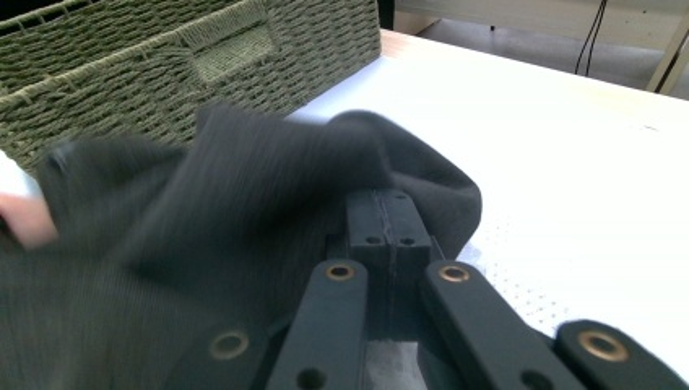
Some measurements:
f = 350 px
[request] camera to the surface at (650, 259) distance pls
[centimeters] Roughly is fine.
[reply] approx. 21cm
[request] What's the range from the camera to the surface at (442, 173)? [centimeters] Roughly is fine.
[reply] approx. 16cm
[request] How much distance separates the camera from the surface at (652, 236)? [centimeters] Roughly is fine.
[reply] approx. 22cm
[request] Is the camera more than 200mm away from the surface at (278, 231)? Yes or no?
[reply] no
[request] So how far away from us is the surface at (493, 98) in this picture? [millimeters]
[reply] approx. 349mm
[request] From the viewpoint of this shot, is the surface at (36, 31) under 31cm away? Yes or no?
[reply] no
